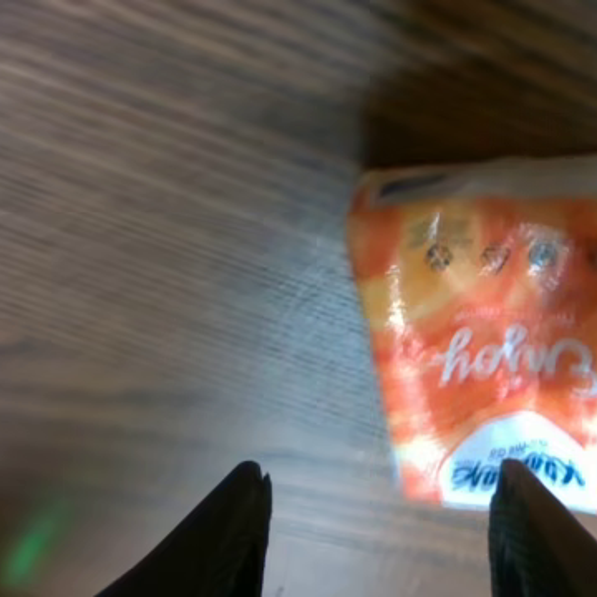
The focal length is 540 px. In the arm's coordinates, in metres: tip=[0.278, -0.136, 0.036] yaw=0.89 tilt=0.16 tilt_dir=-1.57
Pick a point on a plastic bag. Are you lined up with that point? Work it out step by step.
Plastic bag: pixel (511, 247)
Going straight down, the gripper lands at: (379, 412)
Error right in the image ≈ 0.021 m
Error up in the image ≈ 0.040 m
Image right, in the arm's axes = (cos(yaw), sin(yaw)) = (cos(0.89), sin(0.89)) = (0.629, 0.777)
Image up, in the arm's axes = (-sin(yaw), cos(yaw)) = (-0.777, 0.629)
Move = error right × image right + error up × image up = 0.021 × (0.629, 0.777) + 0.040 × (-0.777, 0.629) = (-0.018, 0.041) m
Target = tip + move = (0.278, -0.136) + (-0.018, 0.041) = (0.260, -0.095) m
Distance to move = √((-0.018)² + 0.041²) = 0.045 m
Lined up (within 0.02 m)? 0.045 ≥ 0.02, so no
